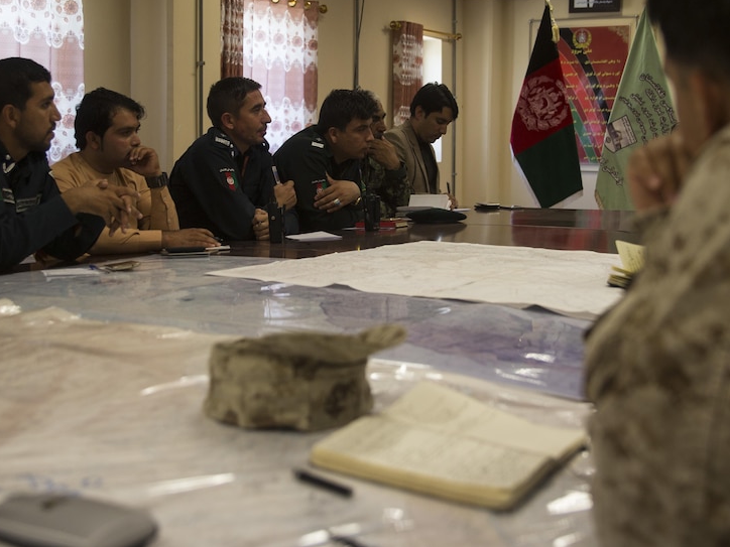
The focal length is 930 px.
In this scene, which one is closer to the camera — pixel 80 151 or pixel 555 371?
pixel 555 371

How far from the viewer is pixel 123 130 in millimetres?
3248

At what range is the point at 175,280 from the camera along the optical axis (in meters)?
2.31

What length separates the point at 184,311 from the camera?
188 cm

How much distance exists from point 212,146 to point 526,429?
2.65 meters

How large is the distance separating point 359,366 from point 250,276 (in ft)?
4.06

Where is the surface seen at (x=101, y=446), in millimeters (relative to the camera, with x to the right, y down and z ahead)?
(-297, 195, 1077)

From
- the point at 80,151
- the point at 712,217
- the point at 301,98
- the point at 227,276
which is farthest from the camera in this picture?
the point at 301,98

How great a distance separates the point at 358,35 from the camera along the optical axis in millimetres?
7238

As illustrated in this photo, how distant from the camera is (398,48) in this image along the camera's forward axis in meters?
7.56

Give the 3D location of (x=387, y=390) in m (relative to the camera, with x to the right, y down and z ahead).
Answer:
(0.03, 0.16, 1.31)

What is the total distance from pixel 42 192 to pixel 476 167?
6375 mm

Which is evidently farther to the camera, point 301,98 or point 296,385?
point 301,98

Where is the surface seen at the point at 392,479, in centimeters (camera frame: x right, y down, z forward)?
(3, 21, 95)

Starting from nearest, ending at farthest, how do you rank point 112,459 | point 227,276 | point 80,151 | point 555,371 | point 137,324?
point 112,459
point 555,371
point 137,324
point 227,276
point 80,151

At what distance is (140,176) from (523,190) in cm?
564

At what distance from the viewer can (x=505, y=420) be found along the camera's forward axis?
1.12m

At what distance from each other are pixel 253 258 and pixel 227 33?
3.35 metres

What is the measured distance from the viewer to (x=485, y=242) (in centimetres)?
323

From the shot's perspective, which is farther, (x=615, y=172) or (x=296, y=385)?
(x=615, y=172)

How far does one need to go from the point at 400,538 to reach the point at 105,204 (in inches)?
76.6

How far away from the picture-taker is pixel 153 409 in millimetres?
1213

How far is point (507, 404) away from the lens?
125cm
